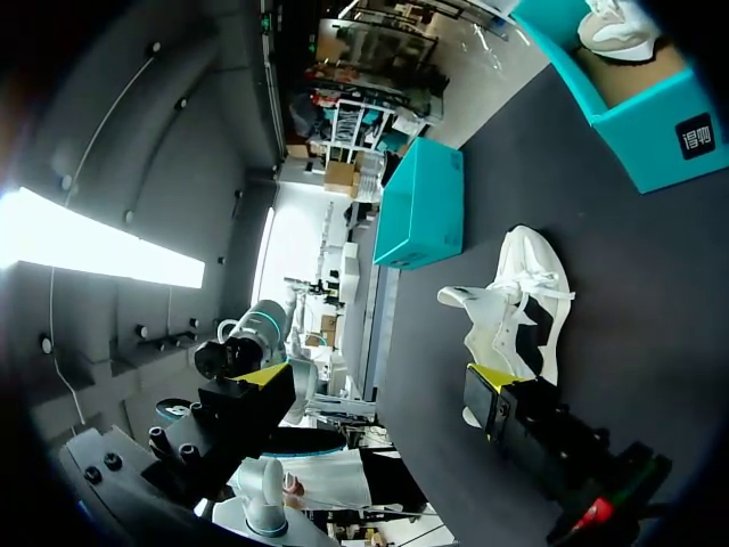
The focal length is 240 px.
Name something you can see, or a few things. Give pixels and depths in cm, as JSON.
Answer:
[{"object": "shoe", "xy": [517, 303], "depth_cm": 26.2}, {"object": "lid", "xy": [424, 205], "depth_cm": 52.5}]

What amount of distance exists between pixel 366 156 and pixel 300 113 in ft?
3.964

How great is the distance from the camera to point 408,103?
2.513 metres

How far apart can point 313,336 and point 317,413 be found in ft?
7.672

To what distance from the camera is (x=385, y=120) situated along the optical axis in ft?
9.699

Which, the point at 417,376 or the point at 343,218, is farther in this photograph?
the point at 343,218

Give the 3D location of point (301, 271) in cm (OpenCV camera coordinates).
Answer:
(-158.3, -18.1, 461.8)

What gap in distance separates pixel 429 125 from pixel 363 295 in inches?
111.29

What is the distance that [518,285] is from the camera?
26.4cm

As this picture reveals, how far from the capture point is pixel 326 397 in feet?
6.953

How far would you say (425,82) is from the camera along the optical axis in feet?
8.501

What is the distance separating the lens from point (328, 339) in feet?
14.439

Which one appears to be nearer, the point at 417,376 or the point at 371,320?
the point at 417,376

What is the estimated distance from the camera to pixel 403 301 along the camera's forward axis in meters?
0.900

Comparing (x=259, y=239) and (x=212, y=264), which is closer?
(x=212, y=264)

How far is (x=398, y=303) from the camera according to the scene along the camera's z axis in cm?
96.7

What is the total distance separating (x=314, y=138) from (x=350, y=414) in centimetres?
406.1

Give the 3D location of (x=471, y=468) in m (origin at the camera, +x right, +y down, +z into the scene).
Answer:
(0.178, 0.370, 0.338)
